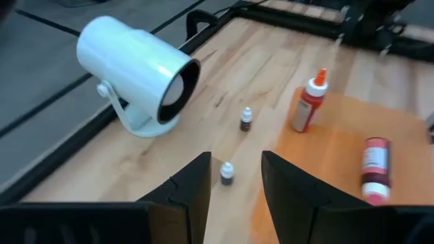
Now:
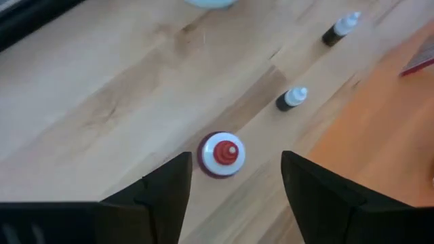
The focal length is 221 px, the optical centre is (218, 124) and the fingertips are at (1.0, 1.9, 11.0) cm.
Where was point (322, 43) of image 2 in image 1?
[241, 130]
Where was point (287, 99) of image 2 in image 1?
[223, 174]
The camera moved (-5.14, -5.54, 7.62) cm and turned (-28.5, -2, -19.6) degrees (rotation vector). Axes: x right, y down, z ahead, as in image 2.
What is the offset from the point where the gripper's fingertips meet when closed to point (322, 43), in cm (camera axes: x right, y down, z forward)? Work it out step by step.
In image 1: (241, 130)
Lens distortion: small
Corrected for the turn = (241, 130) rotated by (28.5, 2, 19.6) degrees = (268, 24)
Shift in x = 268 - 322 = -54 px
Pixels from centre = 268 - 218 = 50 px
Depth = (focal length * move right - pixels from centre * move ahead) / shift = (221 * (-5.14) - 50 * 7.62) / (-54) = (-1135.94 - 381) / (-54) = -1516.94 / (-54) = 28.1 cm
Right of the camera ~ 13.4 cm
Down from the camera ~ -10.5 cm
Offset = (right, down, depth) - fingertips = (13.4, -10.5, 28.1) - (1.0, 1.9, 11.0) = (12.4, -12.4, 17.1) cm
Between the fingers? no
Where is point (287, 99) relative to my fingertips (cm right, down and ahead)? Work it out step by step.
In image 1: (223, 174)
Lens distortion: small
Corrected for the turn = (223, 174) rotated by (28.5, 2, 19.6) degrees = (233, 64)
Shift in x = 233 - 287 = -54 px
Pixels from centre = 233 - 218 = 15 px
Depth = (focal length * move right - pixels from centre * move ahead) / shift = (221 * (-5.14) - 15 * 7.62) / (-54) = (-1135.94 - 114.3) / (-54) = -1250.24 / (-54) = 23.2 cm
Right of the camera = (x - centre x) * depth / focal length = (287 - 218) * 23.2 / 221 = 7.2 cm
Down from the camera = (y - centre y) * depth / focal length = (99 - 124) * 23.2 / 221 = -2.6 cm
Offset = (right, down, depth) - fingertips = (7.2, -2.6, 23.2) - (1.0, 1.9, 11.0) = (6.2, -4.5, 12.2) cm
Between the fingers? no
